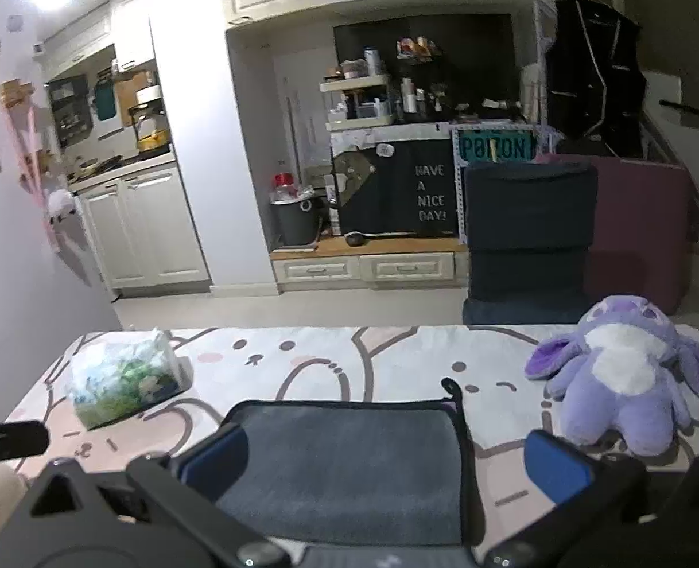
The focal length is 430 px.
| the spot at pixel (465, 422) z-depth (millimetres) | 460 |
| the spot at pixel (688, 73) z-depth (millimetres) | 1370 |
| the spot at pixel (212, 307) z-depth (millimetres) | 2449 |
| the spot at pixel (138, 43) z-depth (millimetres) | 1895 |
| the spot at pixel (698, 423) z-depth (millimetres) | 364 |
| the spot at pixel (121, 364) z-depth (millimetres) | 551 |
